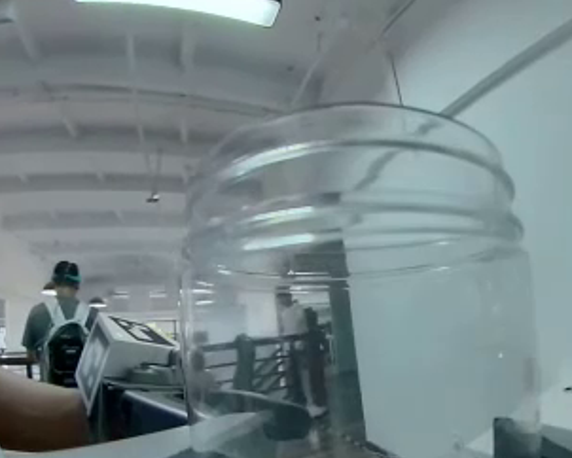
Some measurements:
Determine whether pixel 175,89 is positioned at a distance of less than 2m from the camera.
no
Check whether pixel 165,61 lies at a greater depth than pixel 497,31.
yes
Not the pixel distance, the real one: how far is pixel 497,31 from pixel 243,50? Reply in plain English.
Around 2.24m, point to point.
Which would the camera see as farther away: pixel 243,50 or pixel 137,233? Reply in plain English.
Pixel 137,233, it's more distant.
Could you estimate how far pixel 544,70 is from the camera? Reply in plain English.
0.81m or so.
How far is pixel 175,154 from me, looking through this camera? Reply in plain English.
4.06m from the camera.
